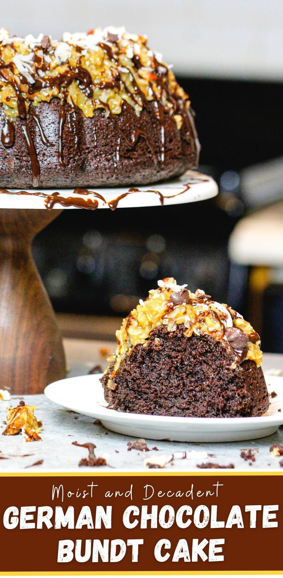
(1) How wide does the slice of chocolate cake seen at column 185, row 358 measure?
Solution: Around 89 millimeters.
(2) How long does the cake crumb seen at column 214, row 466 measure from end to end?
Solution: Around 22 millimeters.
